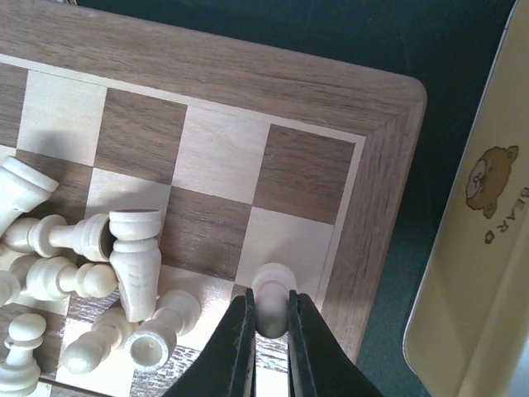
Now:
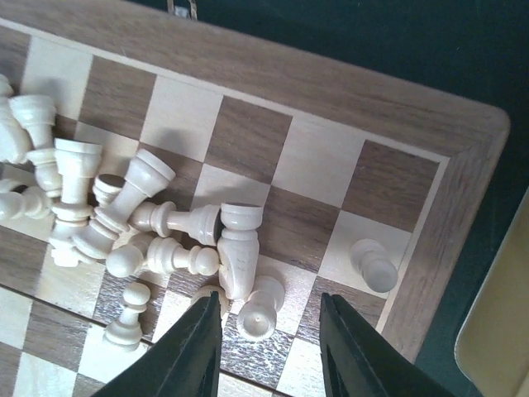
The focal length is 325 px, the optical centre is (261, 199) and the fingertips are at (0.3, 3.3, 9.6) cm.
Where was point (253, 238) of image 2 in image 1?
[149, 249]
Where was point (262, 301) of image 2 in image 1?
[158, 322]
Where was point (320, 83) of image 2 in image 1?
[213, 64]
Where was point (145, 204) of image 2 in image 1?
[23, 221]
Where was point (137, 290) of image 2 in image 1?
[26, 323]
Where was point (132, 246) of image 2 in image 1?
[7, 272]
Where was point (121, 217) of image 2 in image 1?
out of view
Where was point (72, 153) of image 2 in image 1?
out of view
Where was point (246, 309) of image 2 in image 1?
[137, 334]
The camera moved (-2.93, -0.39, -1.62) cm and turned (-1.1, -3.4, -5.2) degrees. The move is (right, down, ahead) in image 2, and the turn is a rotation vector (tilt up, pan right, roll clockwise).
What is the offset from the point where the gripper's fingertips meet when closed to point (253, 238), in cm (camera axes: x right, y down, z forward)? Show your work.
Same point in image 1: (149, 249)
Lens distortion: small
Corrected for the turn = (149, 249) rotated by (1.1, 3.4, 5.2) degrees = (167, 233)
Shift in x = 167 − 253 = -86 px
Pixels from centre = 167 − 261 = -94 px
Depth = (focal length × move right − pixels from centre × move ahead) ÷ shift = (325 × (-2.93) − (-94) × (-1.62)) ÷ (-86) = (-952.25 − 152.28) ÷ (-86) = -1104.53 ÷ (-86) = 12.8 cm
Right of the camera = (x − centre x) × depth ÷ focal length = (253 − 261) × 12.8 ÷ 325 = -0.3 cm
Down from the camera = (y − centre y) × depth ÷ focal length = (238 − 199) × 12.8 ÷ 325 = 1.5 cm
Offset = (right, down, depth) − fingertips = (-0.3, 1.5, 12.8) − (0.3, 3.3, 9.6) = (-0.6, -1.8, 3.2) cm
Would closing now pinch that exact spot? no
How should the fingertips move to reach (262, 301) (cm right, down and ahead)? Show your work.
Same point in image 1: (158, 322)
Lens distortion: small
Corrected for the turn = (158, 322) rotated by (1.1, 3.4, 5.2) degrees = (169, 304)
Shift in x = 169 − 262 = -93 px
Pixels from centre = 169 − 261 = -92 px
Depth = (focal length × move right − pixels from centre × move ahead) ÷ shift = (325 × (-2.93) − (-92) × (-1.62)) ÷ (-93) = (-952.25 − 149.04) ÷ (-93) = -1101.29 ÷ (-93) = 11.8 cm
Right of the camera = (x − centre x) × depth ÷ focal length = (262 − 261) × 11.8 ÷ 325 = 0.0 cm
Down from the camera = (y − centre y) × depth ÷ focal length = (301 − 199) × 11.8 ÷ 325 = 3.7 cm
Offset = (right, down, depth) − fingertips = (0.0, 3.7, 11.8) − (0.3, 3.3, 9.6) = (-0.3, 0.4, 2.2) cm
Would closing now pinch that exact spot? no
